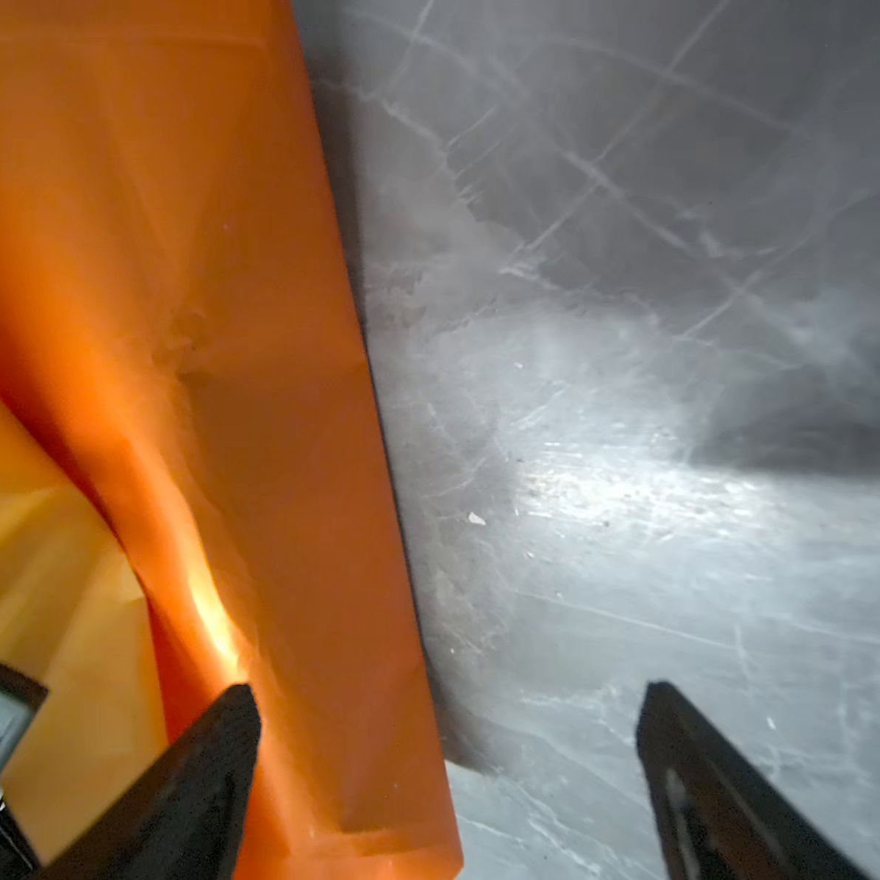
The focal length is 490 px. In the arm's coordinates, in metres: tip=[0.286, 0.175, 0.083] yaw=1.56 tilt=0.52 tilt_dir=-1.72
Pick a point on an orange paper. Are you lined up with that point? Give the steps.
Orange paper: pixel (97, 188)
Spot straight below the gripper: (550, 522)
Gap right in the image ≈ -0.089 m
Gap up in the image ≈ 0.086 m
Image right, in the arm's axes = (cos(yaw), sin(yaw)) = (cos(1.56), sin(1.56)) = (0.011, 1.000)
Image up, in the arm's axes = (-sin(yaw), cos(yaw)) = (-1.000, 0.011)
Move = gap right * image right + gap up * image up = -0.089 * (0.011, 1.000) + 0.086 * (-1.000, 0.011) = (-0.087, -0.088) m
Goal = tip + move = (0.286, 0.175) + (-0.087, -0.088) = (0.199, 0.087) m
Length of the move = sqrt((-0.087)^2 + (-0.088)^2) = 0.124 m
Lined up (within 0.02 m)? 0.124 >= 0.02, so no
